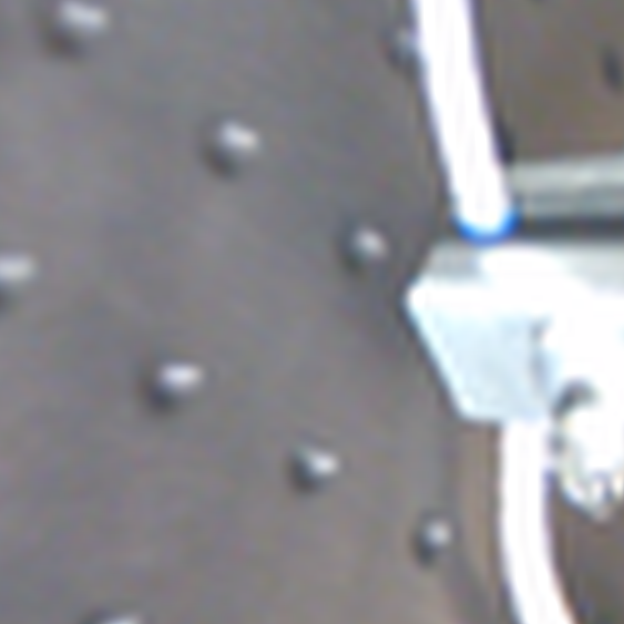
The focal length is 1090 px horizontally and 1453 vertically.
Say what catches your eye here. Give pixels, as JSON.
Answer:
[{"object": "cable", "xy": [434, 15]}]

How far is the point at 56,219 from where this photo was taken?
123 millimetres

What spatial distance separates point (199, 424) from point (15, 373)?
0.083 feet

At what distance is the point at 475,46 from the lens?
168mm

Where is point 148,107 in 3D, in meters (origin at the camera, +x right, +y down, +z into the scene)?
(-0.020, -0.019, 0.131)

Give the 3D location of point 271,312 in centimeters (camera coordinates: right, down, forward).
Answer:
(-0.5, 0.0, 14.2)

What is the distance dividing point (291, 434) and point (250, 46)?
39mm

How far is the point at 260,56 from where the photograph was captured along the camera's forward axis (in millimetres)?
142

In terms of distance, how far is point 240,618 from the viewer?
13.8 cm

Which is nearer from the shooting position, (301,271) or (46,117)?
(46,117)

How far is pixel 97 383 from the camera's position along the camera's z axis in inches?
4.96

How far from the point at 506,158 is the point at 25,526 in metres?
0.091

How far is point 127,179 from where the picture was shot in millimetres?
129

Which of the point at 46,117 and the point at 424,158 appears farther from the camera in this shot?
the point at 424,158

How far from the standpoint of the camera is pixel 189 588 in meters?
0.133

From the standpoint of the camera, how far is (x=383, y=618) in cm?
15.4

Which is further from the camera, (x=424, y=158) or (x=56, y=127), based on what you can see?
(x=424, y=158)
